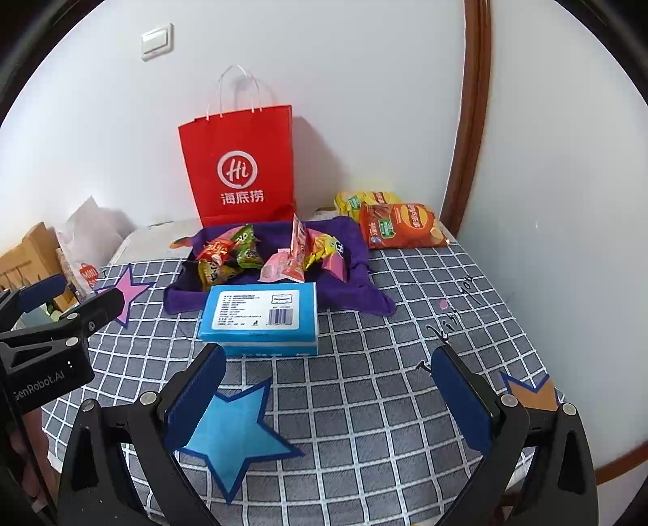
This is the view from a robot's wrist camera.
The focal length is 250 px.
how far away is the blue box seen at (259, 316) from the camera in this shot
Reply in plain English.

Approximately 0.304 metres.

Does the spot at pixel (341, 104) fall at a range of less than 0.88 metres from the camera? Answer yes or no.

Yes.

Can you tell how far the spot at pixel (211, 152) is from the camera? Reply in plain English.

The camera is 0.409 metres from the spot at pixel (211, 152).

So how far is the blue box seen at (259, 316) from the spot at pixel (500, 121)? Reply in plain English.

Roughly 0.685 metres in a straight line.

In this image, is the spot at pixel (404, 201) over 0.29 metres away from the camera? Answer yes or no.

Yes.

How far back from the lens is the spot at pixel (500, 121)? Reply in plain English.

It's 0.421 metres away.

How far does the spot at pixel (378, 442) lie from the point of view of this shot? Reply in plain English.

That's 0.234 metres.

